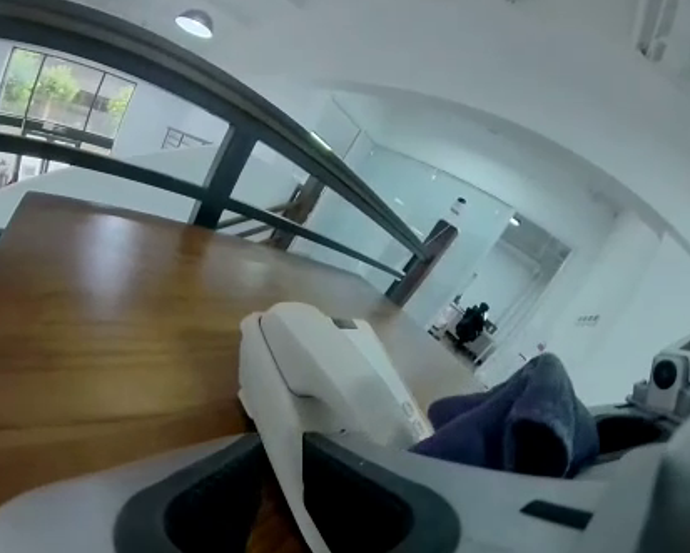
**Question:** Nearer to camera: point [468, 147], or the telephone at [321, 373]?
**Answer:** The telephone at [321, 373]

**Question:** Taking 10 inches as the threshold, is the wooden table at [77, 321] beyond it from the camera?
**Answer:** No

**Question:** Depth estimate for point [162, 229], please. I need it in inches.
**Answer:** Approximately 13 inches

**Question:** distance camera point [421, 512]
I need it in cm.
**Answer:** Approximately 5 centimetres

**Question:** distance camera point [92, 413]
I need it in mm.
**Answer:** Approximately 78 millimetres

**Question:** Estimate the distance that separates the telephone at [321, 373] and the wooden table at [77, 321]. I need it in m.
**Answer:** Approximately 0.18 metres

